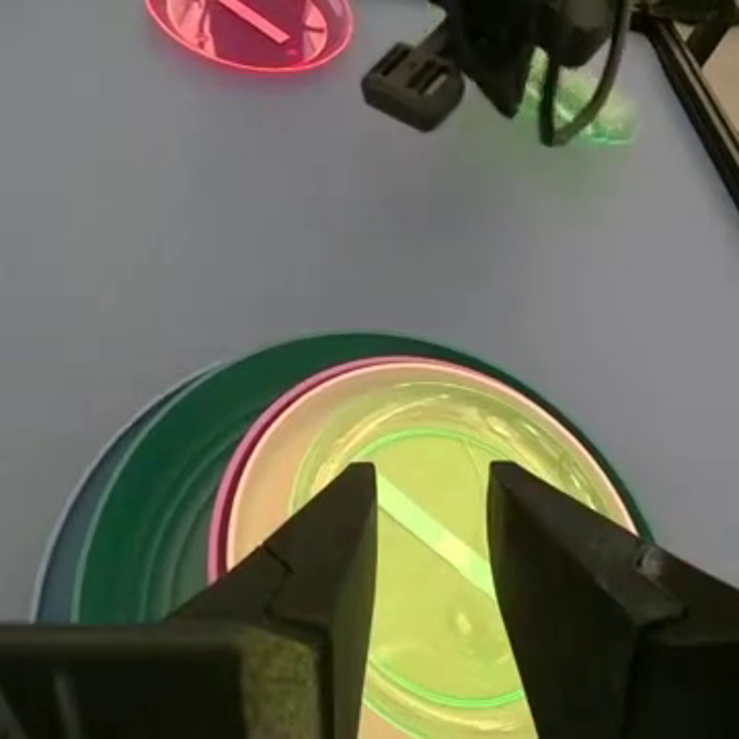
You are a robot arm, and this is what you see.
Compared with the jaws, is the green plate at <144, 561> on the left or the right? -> Left
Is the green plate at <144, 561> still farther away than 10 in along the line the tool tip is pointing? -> No
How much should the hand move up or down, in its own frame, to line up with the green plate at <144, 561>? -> 4.0 in down
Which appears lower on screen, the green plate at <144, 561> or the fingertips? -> The green plate at <144, 561>
